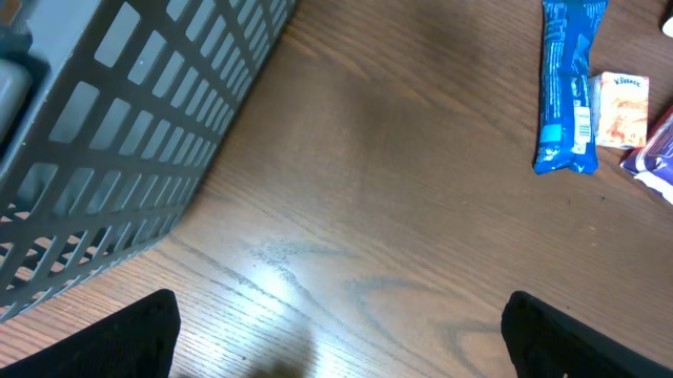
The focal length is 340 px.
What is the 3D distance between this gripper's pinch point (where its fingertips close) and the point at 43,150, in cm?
12.4

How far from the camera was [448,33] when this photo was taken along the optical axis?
1.245 feet

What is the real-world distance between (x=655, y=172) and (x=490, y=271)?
0.203m

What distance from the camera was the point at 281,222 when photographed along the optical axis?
36.3 cm

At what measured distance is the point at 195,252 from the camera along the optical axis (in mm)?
358

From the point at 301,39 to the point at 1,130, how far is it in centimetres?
31.0

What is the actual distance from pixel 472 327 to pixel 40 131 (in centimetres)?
38.9

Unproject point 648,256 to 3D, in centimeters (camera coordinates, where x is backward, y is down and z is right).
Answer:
(-37.6, 7.4, 34.5)

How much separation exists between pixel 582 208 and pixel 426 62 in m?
0.237

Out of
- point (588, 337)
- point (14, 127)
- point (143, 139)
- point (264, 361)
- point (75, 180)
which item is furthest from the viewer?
point (264, 361)

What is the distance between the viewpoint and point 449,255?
36.8 centimetres

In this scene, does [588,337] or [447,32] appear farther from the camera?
[447,32]

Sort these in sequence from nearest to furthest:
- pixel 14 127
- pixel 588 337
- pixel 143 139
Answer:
1. pixel 588 337
2. pixel 14 127
3. pixel 143 139

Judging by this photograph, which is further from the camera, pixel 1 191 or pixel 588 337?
pixel 1 191

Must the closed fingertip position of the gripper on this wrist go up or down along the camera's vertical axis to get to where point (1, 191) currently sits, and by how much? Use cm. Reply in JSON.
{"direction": "up", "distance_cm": 3.3}

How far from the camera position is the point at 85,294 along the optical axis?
0.351 meters

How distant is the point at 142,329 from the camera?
84mm

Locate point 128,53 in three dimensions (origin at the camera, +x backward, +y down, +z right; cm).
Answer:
(-14.3, -5.8, -8.9)

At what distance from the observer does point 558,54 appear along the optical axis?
1.181 feet

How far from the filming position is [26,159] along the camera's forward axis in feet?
0.395

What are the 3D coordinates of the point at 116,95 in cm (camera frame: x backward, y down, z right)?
(-15.1, -4.2, -9.9)

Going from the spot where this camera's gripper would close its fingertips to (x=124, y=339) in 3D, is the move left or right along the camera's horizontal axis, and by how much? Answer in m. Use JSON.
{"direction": "left", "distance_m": 0.048}

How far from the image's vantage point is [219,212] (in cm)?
36.1

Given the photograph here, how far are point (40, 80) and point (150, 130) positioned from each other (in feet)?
0.280

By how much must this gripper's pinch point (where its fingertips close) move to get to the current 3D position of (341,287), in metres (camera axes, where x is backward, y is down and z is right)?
(-0.267, 0.069, 0.004)

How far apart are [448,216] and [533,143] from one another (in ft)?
0.418

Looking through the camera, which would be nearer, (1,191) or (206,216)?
(1,191)
